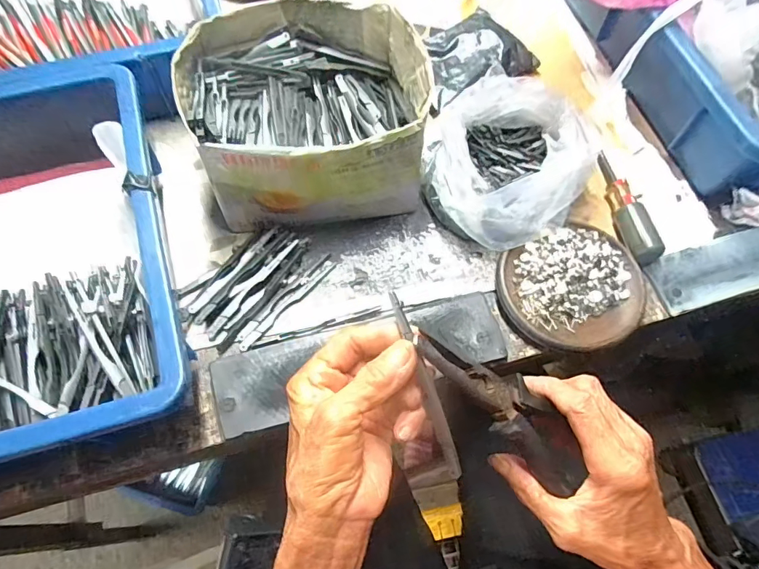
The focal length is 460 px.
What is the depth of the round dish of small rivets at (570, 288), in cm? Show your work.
Opposite edges: (495, 287), (647, 287)
True size: about 12.0 cm
Size in the image = 647 - 495 = 152 px
Depth = focal length * true size / size in the image = 460 * 12.0 / 152 = 36.3 cm
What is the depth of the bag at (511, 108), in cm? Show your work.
Opposite edges: (422, 163), (597, 163)
True size: about 14.7 cm
Size in the image = 597 - 422 = 175 px
Depth = focal length * true size / size in the image = 460 * 14.7 / 175 = 38.6 cm
